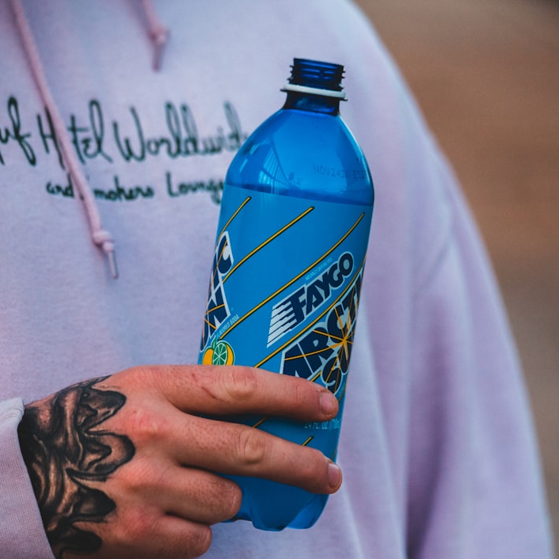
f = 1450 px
(1) Guess the length of the plastic bottle at (292, 268).
Solution: 234 millimeters.
(2) Find the true width of the plastic bottle at (292, 268).
Solution: Roughly 74 millimeters.
(3) How far from the camera would you say the plastic bottle at (292, 268) is?
Solution: 720 millimeters.
